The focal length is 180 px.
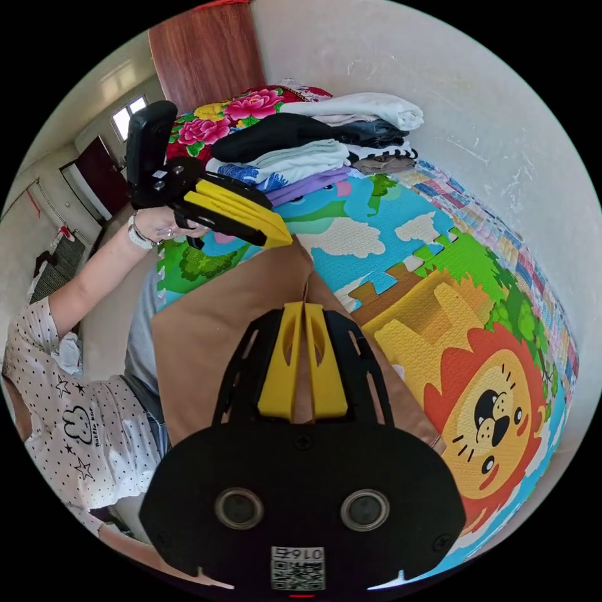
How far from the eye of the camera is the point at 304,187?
493 millimetres

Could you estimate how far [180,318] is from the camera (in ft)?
1.061

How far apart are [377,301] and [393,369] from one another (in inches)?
5.20

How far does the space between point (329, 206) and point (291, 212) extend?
4.49 inches

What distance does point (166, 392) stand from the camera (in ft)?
0.853

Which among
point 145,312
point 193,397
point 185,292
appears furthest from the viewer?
point 145,312

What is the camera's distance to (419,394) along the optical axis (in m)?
0.230

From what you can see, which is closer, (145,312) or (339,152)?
(339,152)

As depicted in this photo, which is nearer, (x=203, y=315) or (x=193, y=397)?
(x=193, y=397)

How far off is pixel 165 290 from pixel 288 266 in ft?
1.179

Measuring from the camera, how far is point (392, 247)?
0.377 meters

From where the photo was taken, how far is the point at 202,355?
0.283 metres

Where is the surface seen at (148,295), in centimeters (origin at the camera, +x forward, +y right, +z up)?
(54.1, -61.4, 4.5)

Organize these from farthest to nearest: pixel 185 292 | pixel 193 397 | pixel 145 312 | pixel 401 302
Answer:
pixel 145 312
pixel 185 292
pixel 401 302
pixel 193 397

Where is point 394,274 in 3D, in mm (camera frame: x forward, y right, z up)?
(340, 194, 67)

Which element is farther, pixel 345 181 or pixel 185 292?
pixel 345 181

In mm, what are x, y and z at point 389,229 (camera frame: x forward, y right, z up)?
(406, 228, 201)

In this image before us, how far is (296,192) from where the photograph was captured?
494mm

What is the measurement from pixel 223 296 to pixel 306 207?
1.181 ft

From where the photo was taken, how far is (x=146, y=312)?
0.531m

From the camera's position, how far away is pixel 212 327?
30.4 centimetres

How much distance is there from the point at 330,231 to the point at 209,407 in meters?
0.460

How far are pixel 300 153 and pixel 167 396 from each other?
0.661 meters
